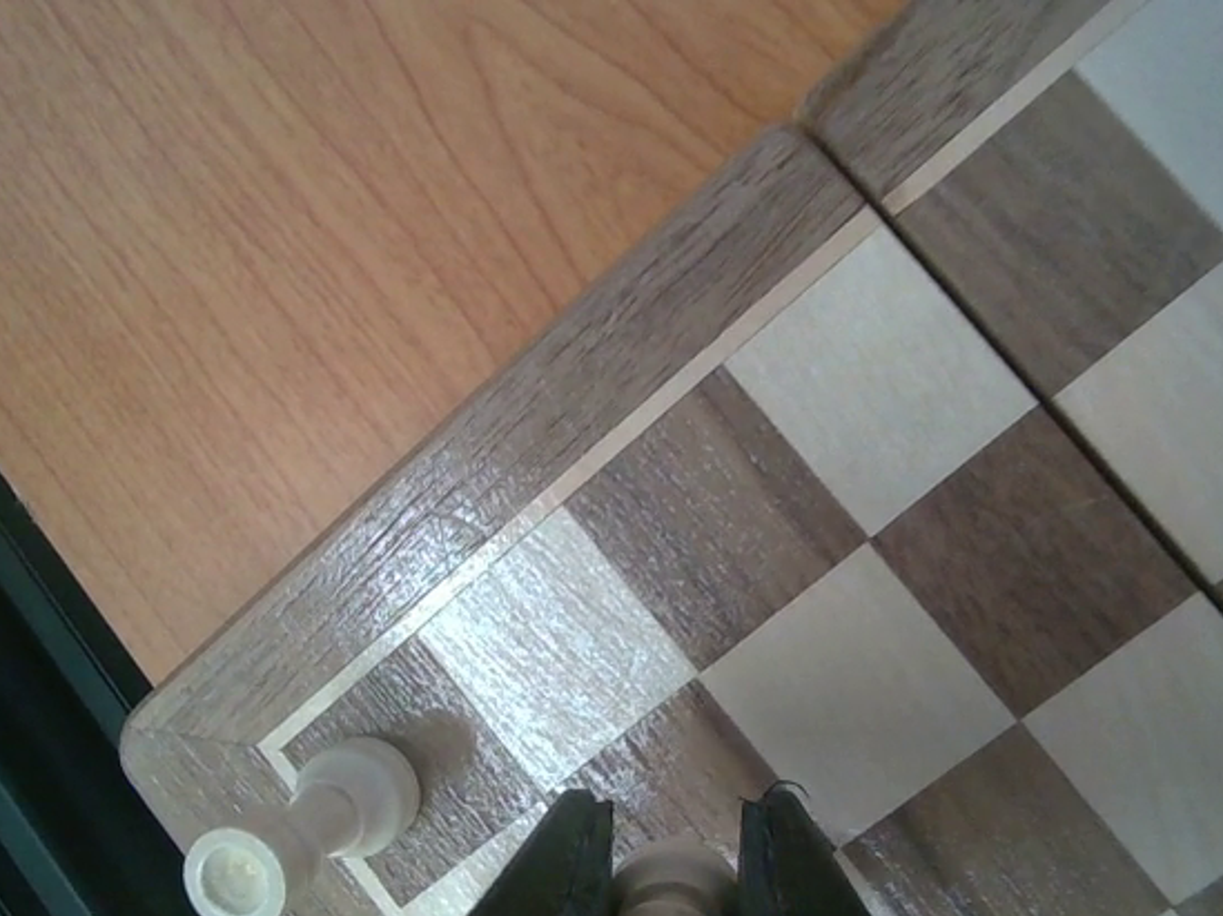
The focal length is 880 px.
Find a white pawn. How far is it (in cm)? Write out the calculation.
Pixel: (355, 801)
Opposite edges: (195, 908), (408, 762)
Size in the image = sqrt((408 - 195)^2 + (908 - 762)^2) = 258 px
Physical size ≈ 3.3 cm
Distance = focal length * physical size / size in the image = 880 * 3.3 / 258 = 11.3 cm
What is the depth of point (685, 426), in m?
0.120
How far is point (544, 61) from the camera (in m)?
0.147
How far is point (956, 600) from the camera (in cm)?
11.4
